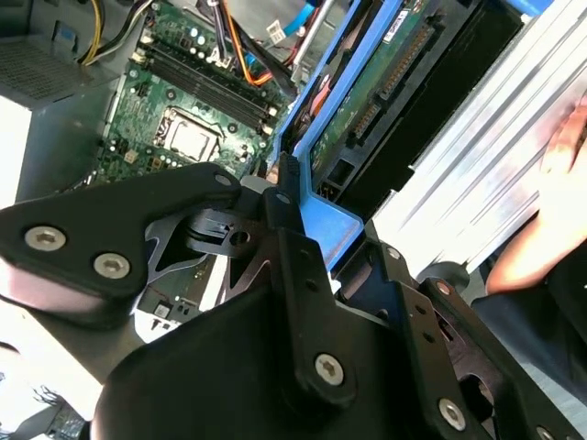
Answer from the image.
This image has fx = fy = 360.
front-most of pixel (484, 395), pixel (25, 55): Pixel (484, 395).
front-most of pixel (339, 381), pixel (167, 316): Pixel (339, 381).
front-most of pixel (311, 223), pixel (161, 92): Pixel (311, 223).
pixel (174, 67) range from camera: 14.9 in.
pixel (161, 92) / pixel (25, 55) distance: 4.8 in.
est. distance pixel (311, 223) to pixel (167, 316): 10.9 in.
